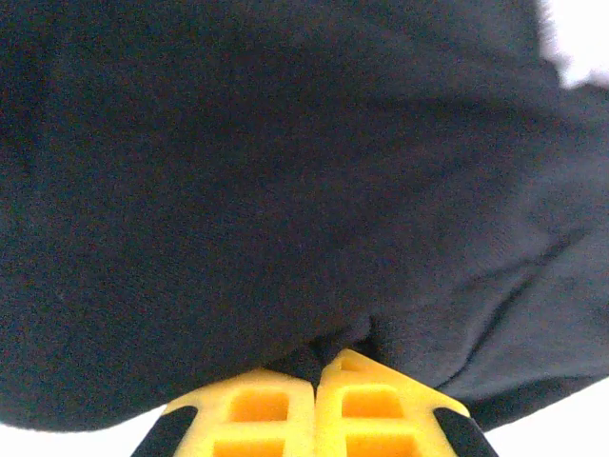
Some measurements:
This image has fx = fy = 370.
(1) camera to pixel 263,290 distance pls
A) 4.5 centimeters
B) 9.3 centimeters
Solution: B
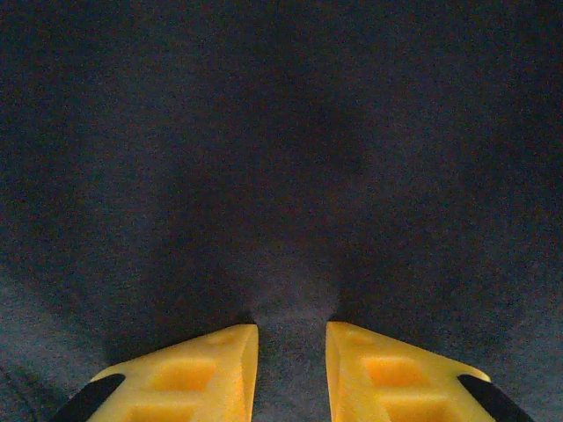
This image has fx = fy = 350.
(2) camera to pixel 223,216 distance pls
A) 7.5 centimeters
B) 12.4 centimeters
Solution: A
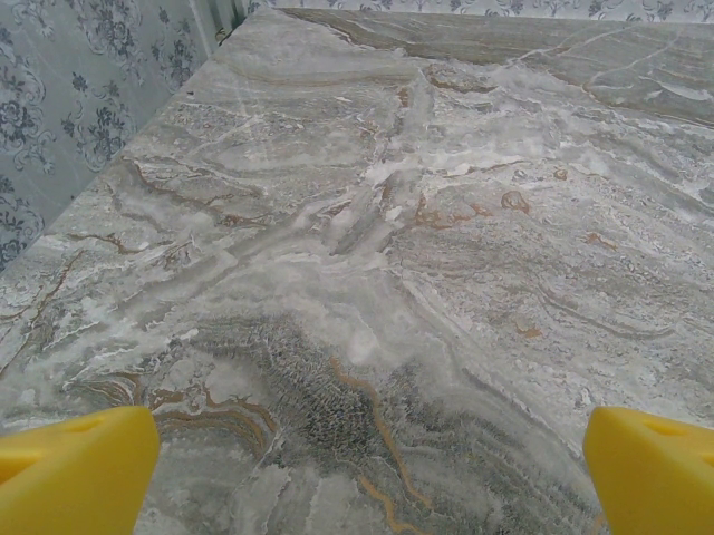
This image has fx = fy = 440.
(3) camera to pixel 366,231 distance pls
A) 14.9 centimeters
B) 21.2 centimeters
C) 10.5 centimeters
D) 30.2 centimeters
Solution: B
